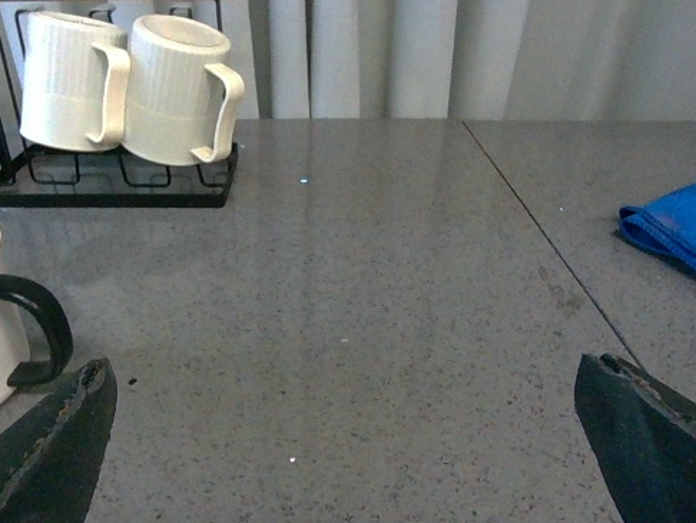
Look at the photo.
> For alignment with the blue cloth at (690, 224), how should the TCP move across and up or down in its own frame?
The gripper should go 28.2 cm to the right and 12.1 cm down.
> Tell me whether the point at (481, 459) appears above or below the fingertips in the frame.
In the frame, the point at (481, 459) is below the fingertips.
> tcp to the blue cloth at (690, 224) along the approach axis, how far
That'd be 28.1 cm.
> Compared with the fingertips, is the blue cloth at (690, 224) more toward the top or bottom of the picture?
The blue cloth at (690, 224) is closer to the top edge than the fingertips.
